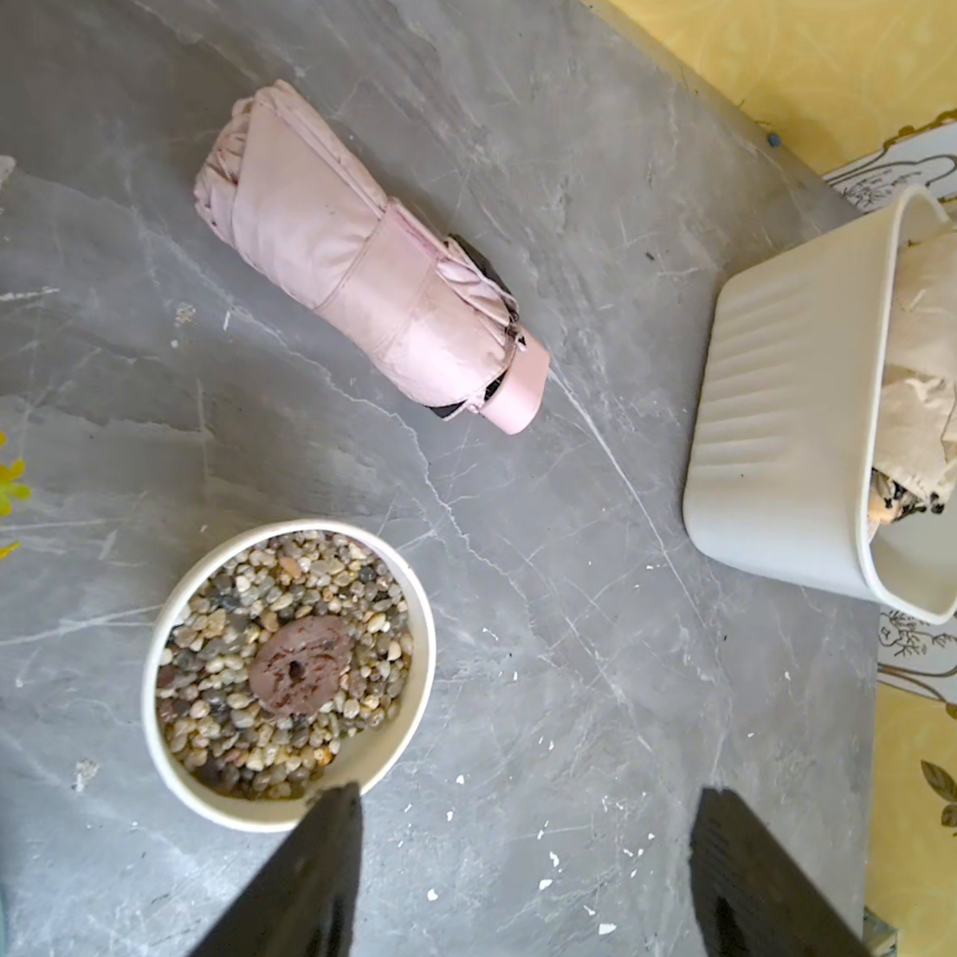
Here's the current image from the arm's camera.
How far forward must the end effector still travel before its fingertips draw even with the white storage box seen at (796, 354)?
31 cm

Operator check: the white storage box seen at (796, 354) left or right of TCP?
right

